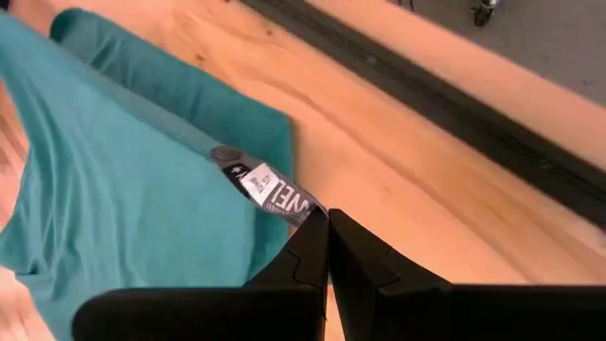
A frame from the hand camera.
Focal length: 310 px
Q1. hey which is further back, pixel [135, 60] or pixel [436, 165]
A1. pixel [135, 60]

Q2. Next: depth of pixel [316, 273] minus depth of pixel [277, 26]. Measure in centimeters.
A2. -15.6

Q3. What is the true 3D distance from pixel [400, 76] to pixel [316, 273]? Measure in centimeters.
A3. 14.7

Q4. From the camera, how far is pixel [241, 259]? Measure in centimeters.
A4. 22.5

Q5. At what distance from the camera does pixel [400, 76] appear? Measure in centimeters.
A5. 17.6

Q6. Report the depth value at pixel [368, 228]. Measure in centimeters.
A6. 18.9

